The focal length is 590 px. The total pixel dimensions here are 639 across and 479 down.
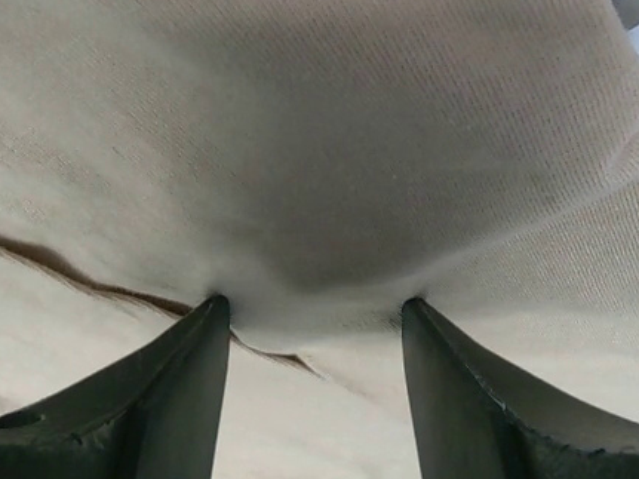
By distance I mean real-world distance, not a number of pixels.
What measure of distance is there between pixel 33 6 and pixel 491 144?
0.071 metres

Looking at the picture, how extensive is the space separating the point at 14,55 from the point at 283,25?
0.041 metres

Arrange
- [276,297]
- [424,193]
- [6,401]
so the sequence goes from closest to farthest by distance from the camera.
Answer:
[424,193] → [276,297] → [6,401]

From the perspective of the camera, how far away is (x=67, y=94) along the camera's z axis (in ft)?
0.302

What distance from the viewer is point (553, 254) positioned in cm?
11.9

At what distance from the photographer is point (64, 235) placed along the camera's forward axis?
0.403 feet

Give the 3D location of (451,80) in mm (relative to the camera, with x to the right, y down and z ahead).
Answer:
(20, -24, 87)

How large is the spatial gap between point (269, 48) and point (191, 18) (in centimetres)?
1.1

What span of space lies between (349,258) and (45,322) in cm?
8.5

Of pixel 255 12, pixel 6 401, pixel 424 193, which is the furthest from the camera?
pixel 6 401

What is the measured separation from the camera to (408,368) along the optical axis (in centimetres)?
13.6

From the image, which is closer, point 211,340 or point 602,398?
point 211,340

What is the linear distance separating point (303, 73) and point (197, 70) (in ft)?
0.052

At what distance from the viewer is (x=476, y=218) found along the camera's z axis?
10.9cm

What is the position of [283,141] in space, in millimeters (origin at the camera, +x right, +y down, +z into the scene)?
(-6, -16, 97)

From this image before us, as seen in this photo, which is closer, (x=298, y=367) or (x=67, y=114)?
(x=67, y=114)

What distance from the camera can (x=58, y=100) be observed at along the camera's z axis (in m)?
0.093

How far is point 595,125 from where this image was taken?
0.294 feet

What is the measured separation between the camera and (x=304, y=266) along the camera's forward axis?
127 millimetres

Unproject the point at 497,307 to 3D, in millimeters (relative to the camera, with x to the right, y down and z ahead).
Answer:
(41, 16, 136)

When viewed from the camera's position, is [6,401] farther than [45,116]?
Yes

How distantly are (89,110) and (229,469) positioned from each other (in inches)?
8.00

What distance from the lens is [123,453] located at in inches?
2.73
